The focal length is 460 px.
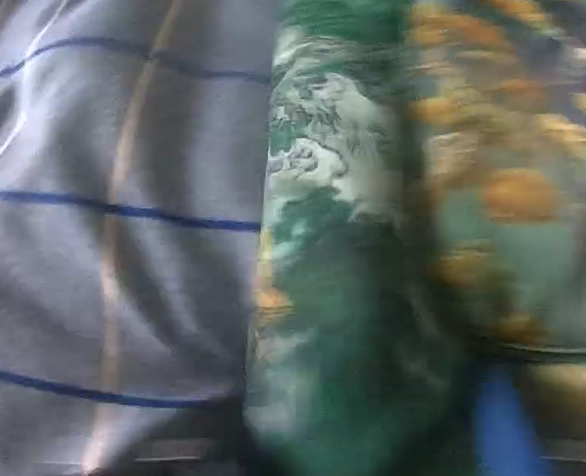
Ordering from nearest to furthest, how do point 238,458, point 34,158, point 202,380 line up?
1. point 238,458
2. point 202,380
3. point 34,158

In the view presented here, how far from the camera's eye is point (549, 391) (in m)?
0.09

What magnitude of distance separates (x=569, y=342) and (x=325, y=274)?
0.06m

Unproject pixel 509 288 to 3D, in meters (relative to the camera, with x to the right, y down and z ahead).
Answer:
(0.048, 0.011, 0.096)

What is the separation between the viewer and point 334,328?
0.09m

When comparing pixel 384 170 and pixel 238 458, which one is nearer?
pixel 238 458

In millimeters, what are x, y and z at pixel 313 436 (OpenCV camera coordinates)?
(3, 35, 78)

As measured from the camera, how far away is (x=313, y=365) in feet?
0.27

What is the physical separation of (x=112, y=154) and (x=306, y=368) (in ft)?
0.27

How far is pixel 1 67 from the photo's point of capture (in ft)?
0.50

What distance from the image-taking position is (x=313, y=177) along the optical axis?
0.10m

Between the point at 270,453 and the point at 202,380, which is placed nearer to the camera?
the point at 270,453

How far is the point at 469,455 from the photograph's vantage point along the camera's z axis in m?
0.08

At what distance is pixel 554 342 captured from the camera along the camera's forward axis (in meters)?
0.09

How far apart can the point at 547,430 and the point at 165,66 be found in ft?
0.47

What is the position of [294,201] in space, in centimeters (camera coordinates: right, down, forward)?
(0.0, -0.8, 9.9)

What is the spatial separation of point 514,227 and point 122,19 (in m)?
0.15

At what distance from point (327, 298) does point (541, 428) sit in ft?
0.17

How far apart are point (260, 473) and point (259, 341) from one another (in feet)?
0.08

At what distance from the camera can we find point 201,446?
0.08m

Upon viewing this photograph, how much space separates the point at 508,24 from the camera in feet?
0.43

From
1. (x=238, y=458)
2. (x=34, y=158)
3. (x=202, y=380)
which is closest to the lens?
(x=238, y=458)
